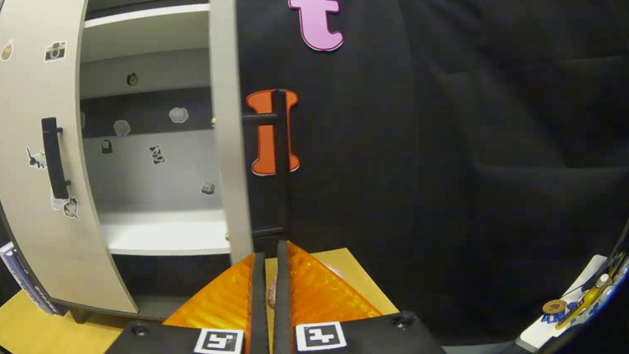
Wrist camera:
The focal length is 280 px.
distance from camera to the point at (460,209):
90.5cm.
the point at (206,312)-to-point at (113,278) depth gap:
19.9cm.
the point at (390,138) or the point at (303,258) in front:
The point at (303,258).
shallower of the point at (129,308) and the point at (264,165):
The point at (129,308).
